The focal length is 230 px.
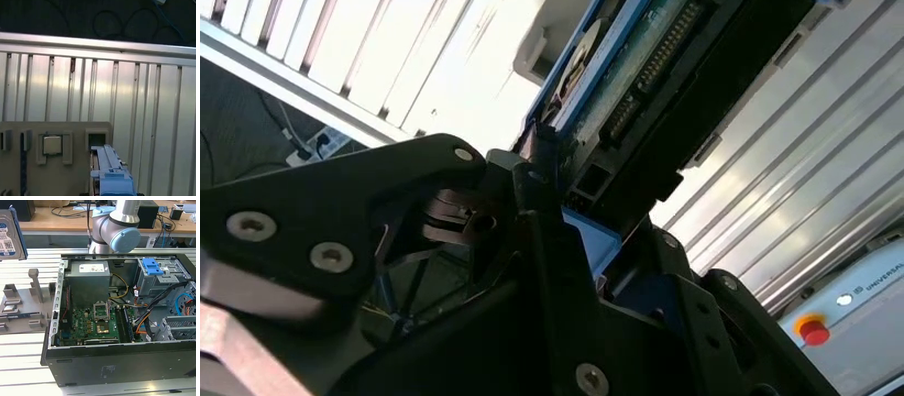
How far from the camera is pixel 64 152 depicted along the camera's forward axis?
40.4cm

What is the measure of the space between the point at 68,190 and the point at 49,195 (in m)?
0.04

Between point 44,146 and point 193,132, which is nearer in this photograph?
point 44,146

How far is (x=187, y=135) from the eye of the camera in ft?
1.40

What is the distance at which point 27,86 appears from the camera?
0.43m

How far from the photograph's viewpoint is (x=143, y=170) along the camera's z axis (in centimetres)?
42.1

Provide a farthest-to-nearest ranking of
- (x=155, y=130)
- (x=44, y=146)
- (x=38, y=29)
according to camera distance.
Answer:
(x=38, y=29), (x=155, y=130), (x=44, y=146)

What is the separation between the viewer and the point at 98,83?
0.43 m

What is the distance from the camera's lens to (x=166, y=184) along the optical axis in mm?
419

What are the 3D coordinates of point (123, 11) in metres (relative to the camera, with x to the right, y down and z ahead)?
(0.139, -0.474, 1.306)

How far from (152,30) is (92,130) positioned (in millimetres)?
1060

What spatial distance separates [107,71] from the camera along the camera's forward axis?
433mm

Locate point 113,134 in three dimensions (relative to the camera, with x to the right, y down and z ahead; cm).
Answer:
(2.9, 6.8, 42.5)

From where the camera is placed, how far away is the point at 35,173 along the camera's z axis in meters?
0.41

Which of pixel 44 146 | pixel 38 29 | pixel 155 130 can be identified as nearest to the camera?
pixel 44 146

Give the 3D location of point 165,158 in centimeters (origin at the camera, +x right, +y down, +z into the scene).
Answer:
(12.6, 11.4, 42.3)

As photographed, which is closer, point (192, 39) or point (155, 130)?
point (155, 130)

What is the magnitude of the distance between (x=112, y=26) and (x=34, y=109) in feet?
3.24

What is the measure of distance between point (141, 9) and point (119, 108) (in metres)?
1.04

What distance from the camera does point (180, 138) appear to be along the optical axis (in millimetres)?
427

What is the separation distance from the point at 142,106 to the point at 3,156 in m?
0.27

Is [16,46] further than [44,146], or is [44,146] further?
[16,46]

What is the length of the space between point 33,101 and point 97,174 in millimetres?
307
